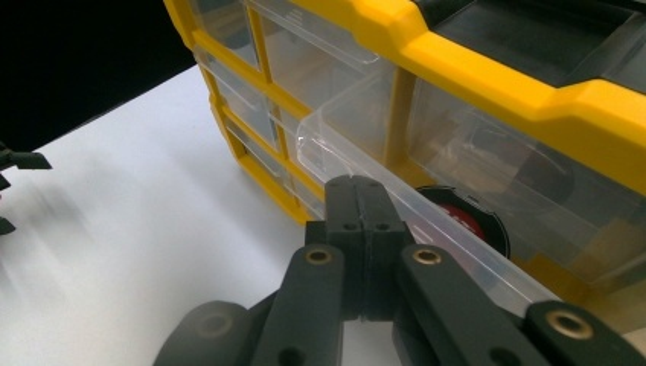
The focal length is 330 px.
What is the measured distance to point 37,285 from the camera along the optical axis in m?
0.406

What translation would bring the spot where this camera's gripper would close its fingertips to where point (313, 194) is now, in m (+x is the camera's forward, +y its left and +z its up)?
(0.212, 0.018, -0.005)

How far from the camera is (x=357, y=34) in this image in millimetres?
138

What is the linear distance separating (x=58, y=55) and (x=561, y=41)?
1.443m

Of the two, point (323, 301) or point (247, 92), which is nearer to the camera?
point (323, 301)

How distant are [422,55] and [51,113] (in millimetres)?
1573

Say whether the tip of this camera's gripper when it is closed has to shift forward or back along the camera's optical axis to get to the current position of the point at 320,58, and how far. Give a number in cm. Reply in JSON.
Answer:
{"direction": "forward", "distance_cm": 7.7}

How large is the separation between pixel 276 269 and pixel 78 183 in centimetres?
34.4

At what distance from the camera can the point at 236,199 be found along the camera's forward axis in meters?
0.462

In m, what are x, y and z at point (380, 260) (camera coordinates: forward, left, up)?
(0.082, -0.014, -0.019)

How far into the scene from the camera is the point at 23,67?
1087 millimetres

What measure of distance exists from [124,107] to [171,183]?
225 millimetres

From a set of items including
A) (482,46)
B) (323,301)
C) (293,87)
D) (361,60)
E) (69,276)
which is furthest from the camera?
(69,276)

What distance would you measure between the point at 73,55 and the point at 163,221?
1.063 m

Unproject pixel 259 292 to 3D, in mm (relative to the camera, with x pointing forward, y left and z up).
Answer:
(383, 72, -127)

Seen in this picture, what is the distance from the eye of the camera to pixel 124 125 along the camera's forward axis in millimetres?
568

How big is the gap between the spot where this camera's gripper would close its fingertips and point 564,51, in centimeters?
9.4

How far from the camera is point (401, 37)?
124 millimetres

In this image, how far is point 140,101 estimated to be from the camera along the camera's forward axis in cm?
60.4

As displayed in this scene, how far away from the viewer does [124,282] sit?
0.401 m

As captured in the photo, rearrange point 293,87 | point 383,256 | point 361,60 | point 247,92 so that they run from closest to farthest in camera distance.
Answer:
1. point 383,256
2. point 361,60
3. point 293,87
4. point 247,92

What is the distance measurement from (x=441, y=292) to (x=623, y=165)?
70 millimetres

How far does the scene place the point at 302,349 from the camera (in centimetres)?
4.9

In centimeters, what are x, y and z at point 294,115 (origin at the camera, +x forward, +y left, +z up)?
(24.9, 2.1, 5.1)

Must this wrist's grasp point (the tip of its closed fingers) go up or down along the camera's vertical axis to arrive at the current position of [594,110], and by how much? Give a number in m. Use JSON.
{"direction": "up", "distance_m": 0.026}

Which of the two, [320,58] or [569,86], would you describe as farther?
[320,58]

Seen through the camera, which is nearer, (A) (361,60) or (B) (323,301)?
(B) (323,301)
